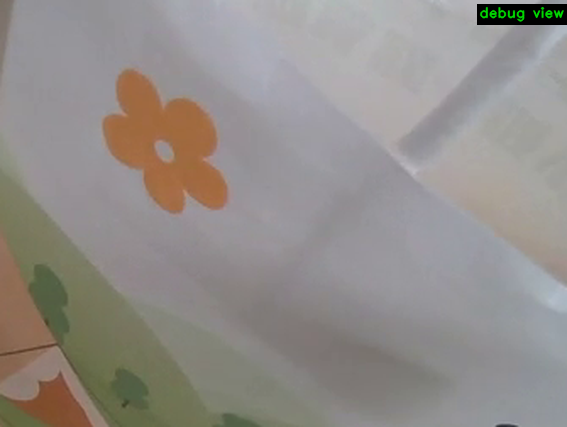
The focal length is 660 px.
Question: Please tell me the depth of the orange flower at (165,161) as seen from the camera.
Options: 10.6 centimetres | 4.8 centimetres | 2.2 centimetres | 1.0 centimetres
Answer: 10.6 centimetres

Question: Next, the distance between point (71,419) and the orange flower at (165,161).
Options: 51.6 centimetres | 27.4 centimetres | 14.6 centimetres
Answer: 14.6 centimetres

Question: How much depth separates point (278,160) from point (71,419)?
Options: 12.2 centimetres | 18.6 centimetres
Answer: 12.2 centimetres

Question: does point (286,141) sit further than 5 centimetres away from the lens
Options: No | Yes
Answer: Yes

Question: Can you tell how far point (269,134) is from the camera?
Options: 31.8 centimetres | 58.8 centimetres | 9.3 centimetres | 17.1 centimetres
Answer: 9.3 centimetres

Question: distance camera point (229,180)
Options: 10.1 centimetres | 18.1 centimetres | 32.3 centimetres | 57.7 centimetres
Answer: 10.1 centimetres

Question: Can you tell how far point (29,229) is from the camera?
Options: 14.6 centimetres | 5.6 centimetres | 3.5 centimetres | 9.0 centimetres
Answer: 14.6 centimetres

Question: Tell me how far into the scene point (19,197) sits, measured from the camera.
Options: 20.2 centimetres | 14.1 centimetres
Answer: 14.1 centimetres

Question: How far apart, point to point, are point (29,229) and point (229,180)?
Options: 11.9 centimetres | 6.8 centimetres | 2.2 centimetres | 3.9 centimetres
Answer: 6.8 centimetres

